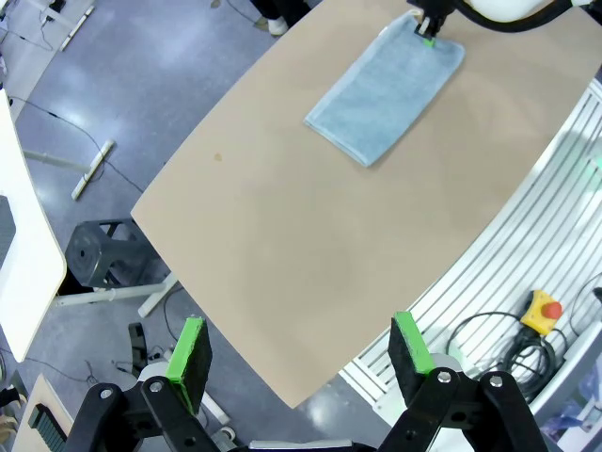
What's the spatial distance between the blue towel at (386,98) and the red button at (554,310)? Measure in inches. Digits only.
21.9
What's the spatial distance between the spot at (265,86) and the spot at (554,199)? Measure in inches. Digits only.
28.5
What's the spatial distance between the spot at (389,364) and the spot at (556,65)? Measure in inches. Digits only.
31.1
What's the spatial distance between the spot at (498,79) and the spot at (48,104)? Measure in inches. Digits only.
123.6
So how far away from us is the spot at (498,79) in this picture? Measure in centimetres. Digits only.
57.5
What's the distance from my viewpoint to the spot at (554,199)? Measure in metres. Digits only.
0.648
